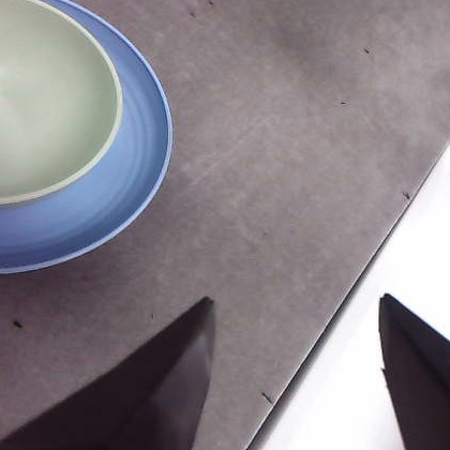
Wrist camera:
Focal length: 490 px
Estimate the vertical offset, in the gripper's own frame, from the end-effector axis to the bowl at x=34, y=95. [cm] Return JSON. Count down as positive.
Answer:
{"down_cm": -2.3}
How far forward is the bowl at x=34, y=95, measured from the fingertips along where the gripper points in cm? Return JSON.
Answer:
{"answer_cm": 19.2}
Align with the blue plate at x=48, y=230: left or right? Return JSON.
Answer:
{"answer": "left"}
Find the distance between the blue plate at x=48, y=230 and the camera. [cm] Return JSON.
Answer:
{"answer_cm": 26.1}
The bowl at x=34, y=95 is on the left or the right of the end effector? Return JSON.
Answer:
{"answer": "left"}
